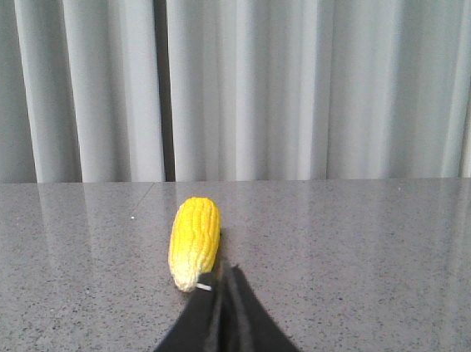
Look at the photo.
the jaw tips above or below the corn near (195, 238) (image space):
Below
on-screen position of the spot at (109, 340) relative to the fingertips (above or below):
Below
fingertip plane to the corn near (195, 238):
9.6 inches
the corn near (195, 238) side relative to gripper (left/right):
Left
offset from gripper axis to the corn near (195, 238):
Left: 0.9 inches, then down: 4.2 inches
